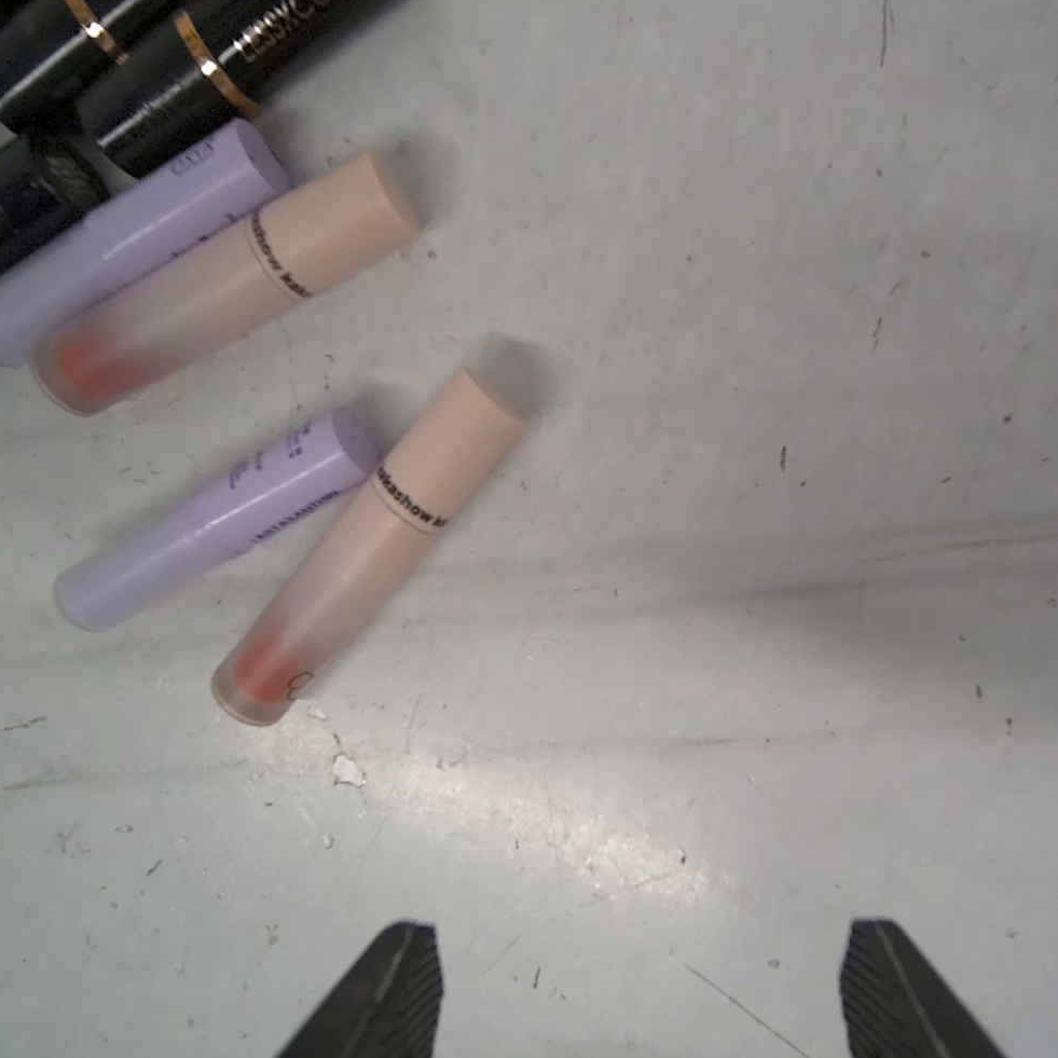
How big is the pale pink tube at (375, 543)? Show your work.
Actual size ≈ 9.4 cm
Endpoints: (236, 717), (495, 394)
Size in the image = sqrt((495 - 236)^2 + (717 - 394)^2) = 414 px
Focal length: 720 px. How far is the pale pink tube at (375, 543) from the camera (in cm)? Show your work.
Distance = focal length * actual size / size in the image = 720 * 9.4 / 414 = 16.3 cm
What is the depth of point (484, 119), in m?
0.166
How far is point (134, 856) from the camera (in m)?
0.194
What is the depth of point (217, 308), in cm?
16.7
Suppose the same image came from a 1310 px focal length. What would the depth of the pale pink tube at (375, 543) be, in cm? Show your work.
Distance = focal length * actual size / size in the image = 1310 * 9.4 / 414 = 29.7 cm
